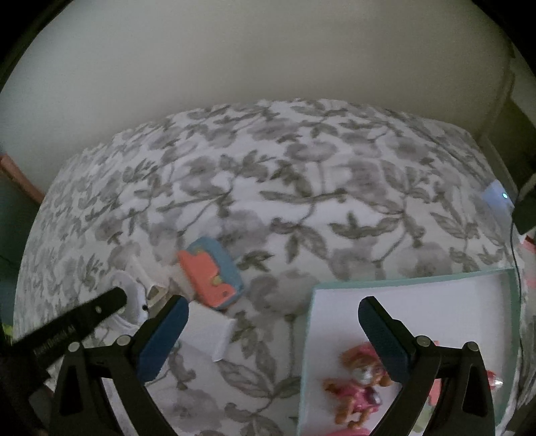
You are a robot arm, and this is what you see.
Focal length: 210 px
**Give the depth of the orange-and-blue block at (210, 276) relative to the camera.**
18.2 centimetres.

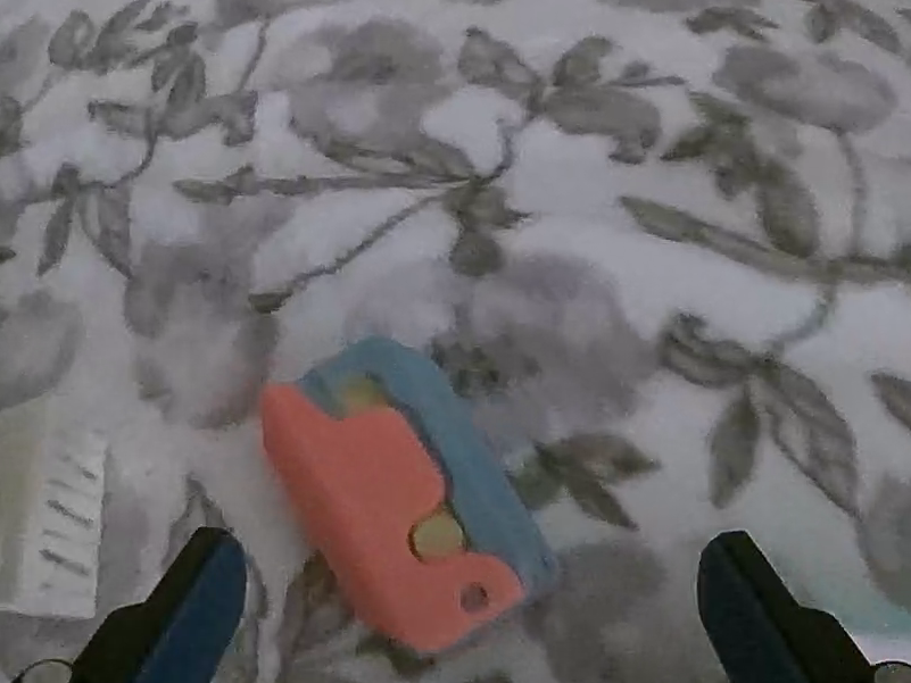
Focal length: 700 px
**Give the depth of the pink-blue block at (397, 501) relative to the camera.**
14.5 centimetres.

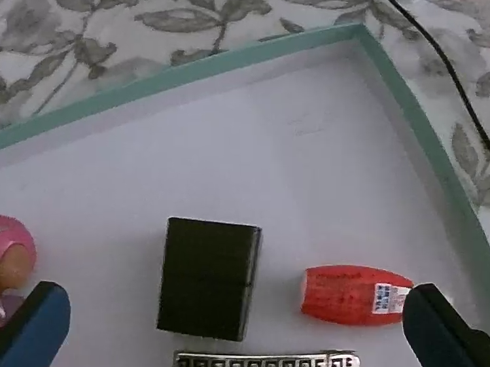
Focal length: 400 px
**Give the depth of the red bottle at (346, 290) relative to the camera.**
16.8 centimetres.

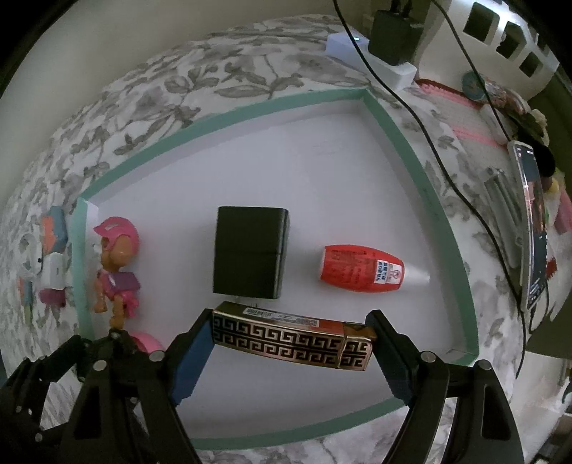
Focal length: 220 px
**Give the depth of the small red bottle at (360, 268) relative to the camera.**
12.4 centimetres.

